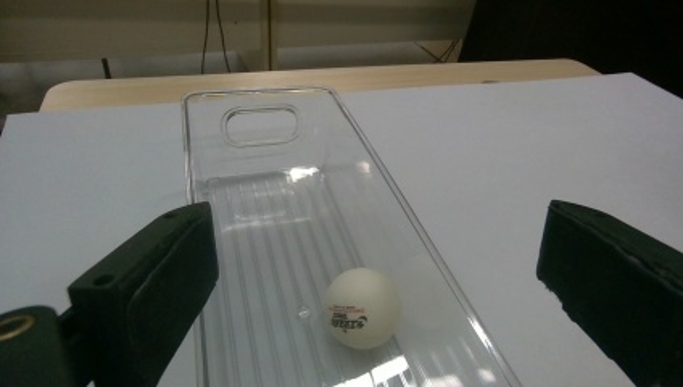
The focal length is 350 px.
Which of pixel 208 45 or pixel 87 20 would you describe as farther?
pixel 208 45

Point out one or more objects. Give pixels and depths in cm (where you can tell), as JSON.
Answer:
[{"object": "white ping-pong ball", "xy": [361, 308], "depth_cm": 16.5}, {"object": "clear plastic bin", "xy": [266, 92]}]

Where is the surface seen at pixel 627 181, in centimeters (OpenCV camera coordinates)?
(28.2, -1.2, 34.3)

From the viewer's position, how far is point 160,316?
2.49 inches

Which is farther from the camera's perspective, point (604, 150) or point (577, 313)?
point (604, 150)

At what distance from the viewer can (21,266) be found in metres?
0.204

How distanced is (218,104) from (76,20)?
128.5cm

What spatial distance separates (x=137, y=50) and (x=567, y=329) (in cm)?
147.3

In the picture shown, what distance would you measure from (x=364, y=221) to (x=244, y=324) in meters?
0.110

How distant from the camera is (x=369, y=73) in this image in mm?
486

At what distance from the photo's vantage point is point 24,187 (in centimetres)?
24.5

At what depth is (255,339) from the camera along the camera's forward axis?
19.0cm

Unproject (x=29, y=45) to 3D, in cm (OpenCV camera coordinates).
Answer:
(-100.2, -47.5, 111.7)

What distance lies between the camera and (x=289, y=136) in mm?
266

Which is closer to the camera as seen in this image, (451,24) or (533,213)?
(533,213)

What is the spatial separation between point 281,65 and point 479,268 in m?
1.476

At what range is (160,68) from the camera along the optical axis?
1.428 meters

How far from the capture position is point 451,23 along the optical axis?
5.559ft
